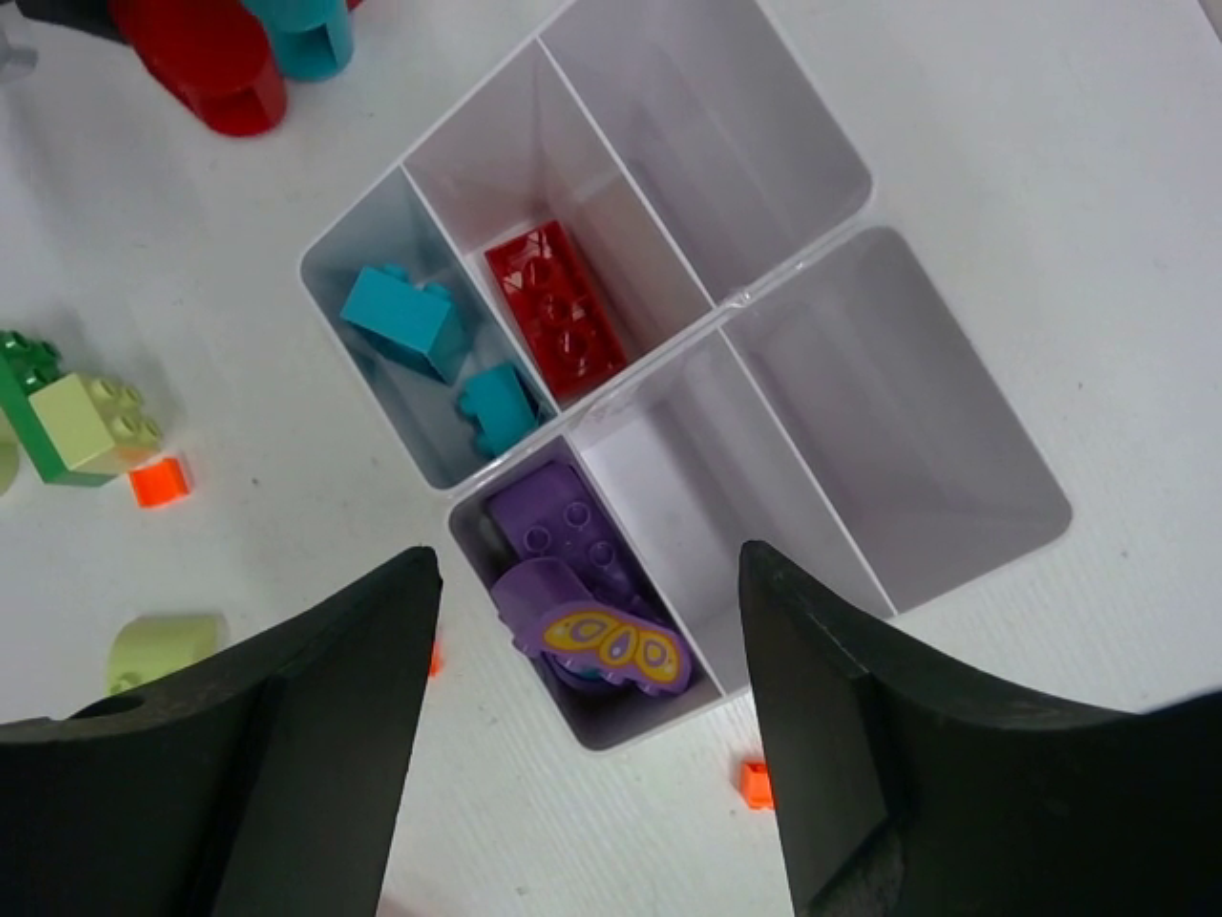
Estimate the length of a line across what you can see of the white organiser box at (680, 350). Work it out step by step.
Actual size ~ 15.2 cm
Edges: (437, 498), (885, 227)
Size in the image = sqrt((885 - 437)**2 + (498 - 227)**2) = 524 px
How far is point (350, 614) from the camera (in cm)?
10.6
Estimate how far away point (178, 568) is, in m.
0.301
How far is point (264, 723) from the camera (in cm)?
7.5
